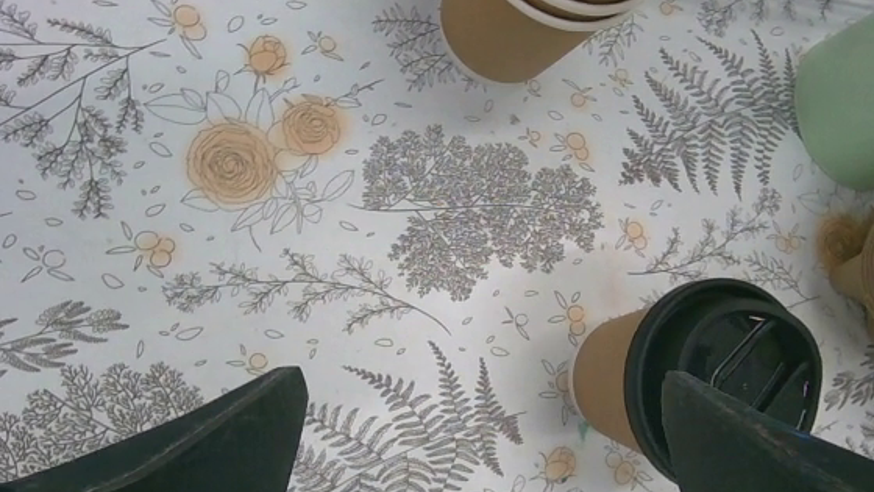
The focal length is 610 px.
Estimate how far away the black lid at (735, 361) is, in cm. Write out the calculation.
True span ~ 8.0 cm
Endpoints: (625, 399), (812, 335)
Apparent span = sqrt((812 - 625)**2 + (399 - 335)**2) = 198 px
Depth = focal length * true span / apparent span = 610 * 8.0 / 198 = 24.6 cm
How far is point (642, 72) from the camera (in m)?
0.357
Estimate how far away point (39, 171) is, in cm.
26.0
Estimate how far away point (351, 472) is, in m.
0.291
